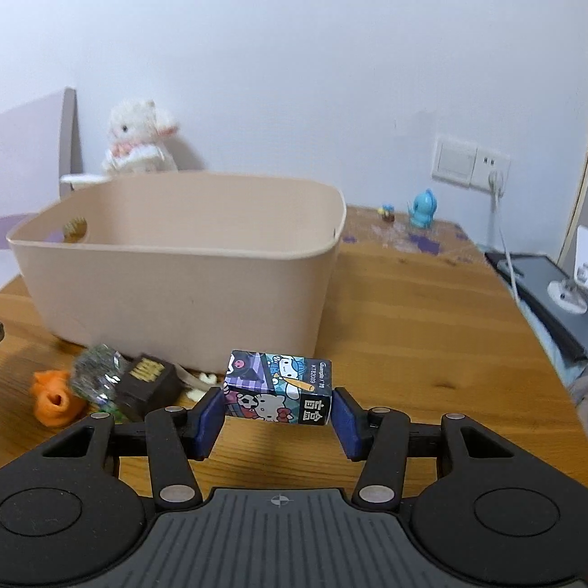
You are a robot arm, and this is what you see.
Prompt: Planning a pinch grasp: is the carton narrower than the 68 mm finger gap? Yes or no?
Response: yes

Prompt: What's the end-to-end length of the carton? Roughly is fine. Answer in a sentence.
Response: From one end to the other, the carton is roughly 43 mm.

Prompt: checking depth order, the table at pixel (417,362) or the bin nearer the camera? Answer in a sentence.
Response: The nearer to the camera, of the table and the bin, is the bin.

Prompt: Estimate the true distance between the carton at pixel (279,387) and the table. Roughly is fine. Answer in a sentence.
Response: Between the carton and the table, the distance is 204 mm.

